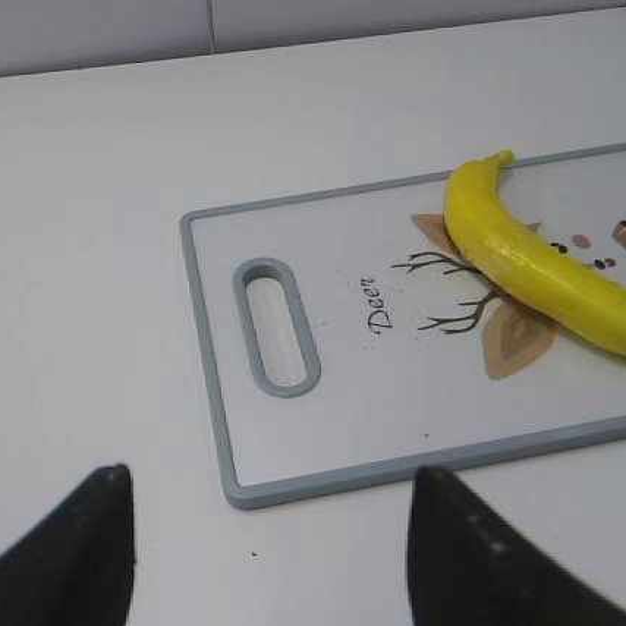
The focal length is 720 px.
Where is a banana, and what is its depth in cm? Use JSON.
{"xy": [544, 279], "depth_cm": 41.4}
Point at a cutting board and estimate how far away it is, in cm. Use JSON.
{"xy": [415, 370], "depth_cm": 42.0}
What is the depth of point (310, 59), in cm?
64.5
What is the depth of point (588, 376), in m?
0.41
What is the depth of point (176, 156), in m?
0.56
